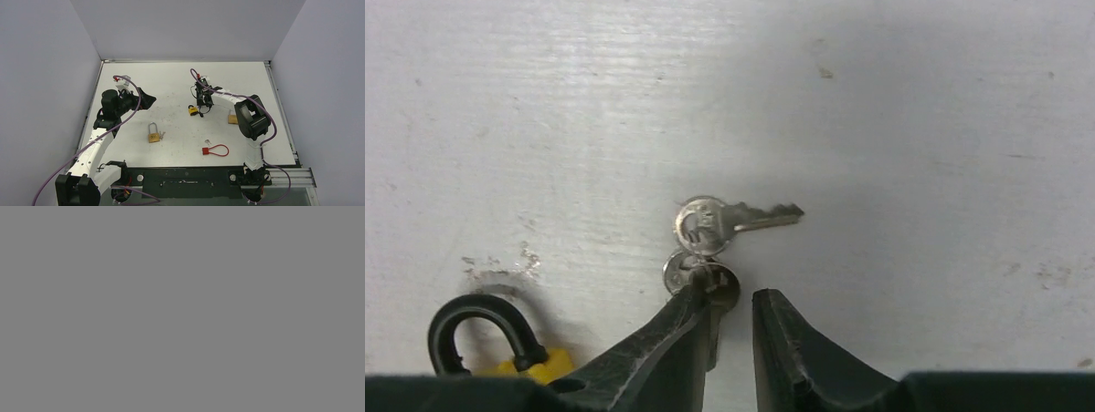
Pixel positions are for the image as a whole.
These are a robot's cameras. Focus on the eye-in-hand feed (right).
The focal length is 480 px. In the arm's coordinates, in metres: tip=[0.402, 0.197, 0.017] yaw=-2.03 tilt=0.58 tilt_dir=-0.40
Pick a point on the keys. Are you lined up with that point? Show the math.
Keys: pixel (715, 228)
Where the gripper would land: (729, 285)
Gap right in the picture ≈ -0.004 m
Gap up in the picture ≈ 0.019 m
Picture right, in the arm's axes = (cos(yaw), sin(yaw)) = (cos(-2.03), sin(-2.03)) = (-0.443, -0.896)
Picture up, in the arm's axes = (-sin(yaw), cos(yaw)) = (0.896, -0.443)
Move = gap right · picture right + gap up · picture up = -0.004 · (-0.443, -0.896) + 0.019 · (0.896, -0.443) = (0.019, -0.005) m
Goal = tip + move = (0.402, 0.197) + (0.019, -0.005) = (0.421, 0.192) m
Distance to move = √(0.019² + (-0.005)²) = 0.01965 m
Lined up (within 0.02 m)? 0.01965 < 0.02, so yes
